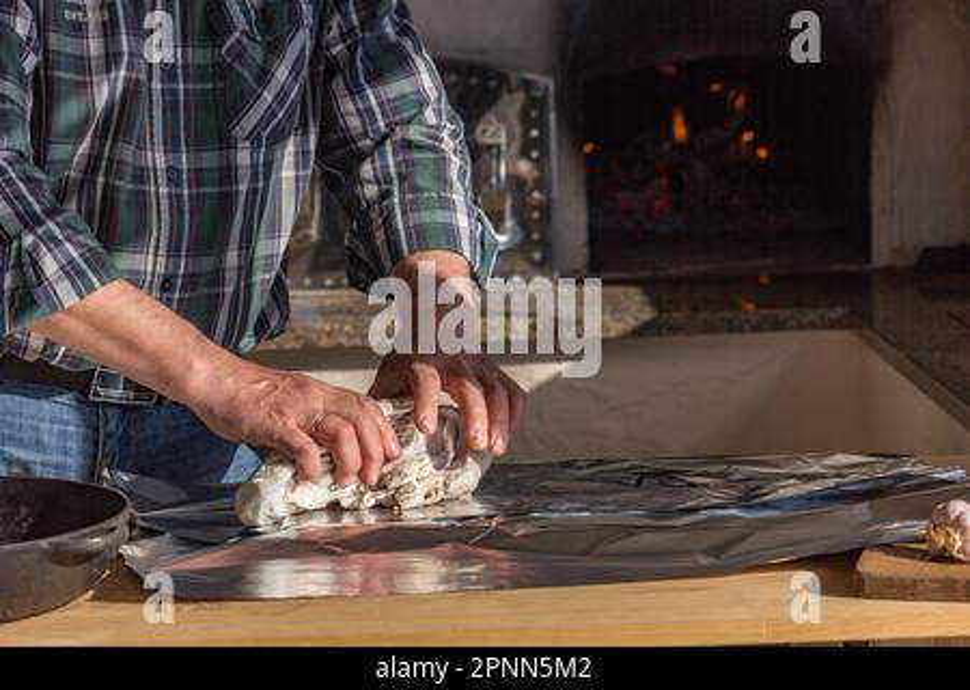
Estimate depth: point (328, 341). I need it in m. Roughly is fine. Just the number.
3.36
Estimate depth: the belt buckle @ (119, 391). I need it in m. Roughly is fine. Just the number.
2.46
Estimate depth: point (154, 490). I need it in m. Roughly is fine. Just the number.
2.36
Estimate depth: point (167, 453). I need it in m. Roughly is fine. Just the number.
2.50
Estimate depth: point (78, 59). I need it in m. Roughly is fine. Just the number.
2.43
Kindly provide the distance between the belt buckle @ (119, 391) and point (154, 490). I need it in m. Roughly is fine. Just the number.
0.14
